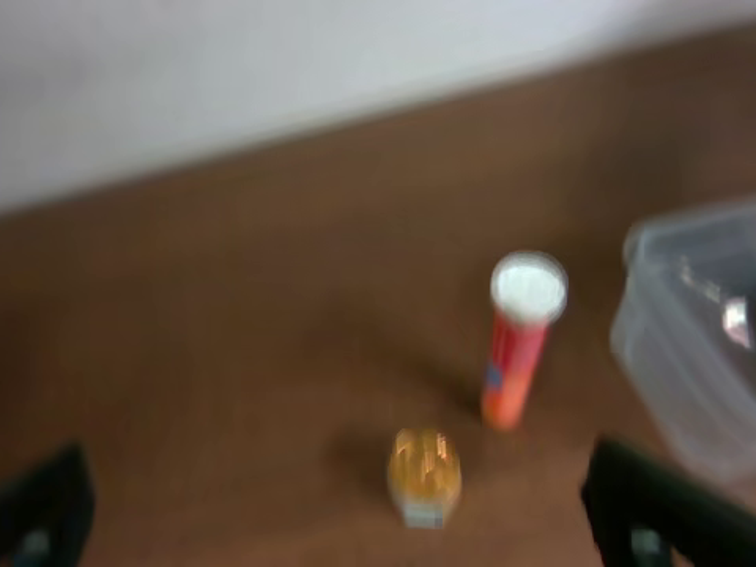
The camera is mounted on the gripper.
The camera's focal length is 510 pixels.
Q1. Relative to the gripper, where exactly is the gold-lidded jar @ (424, 466): left/right, above/below, ahead/behind? A rough figure will do.
A1. 46 millimetres to the right, 147 millimetres down and 143 millimetres forward.

Q2. how far ahead of the gripper tips is the white cap @ (528, 274) along its axis
A rough figure will do.
A2. 166 millimetres.

Q3. Which side of the fingers is the white cap @ (528, 274) on, and how far over? A rough figure will do.
A3. 94 millimetres to the right.

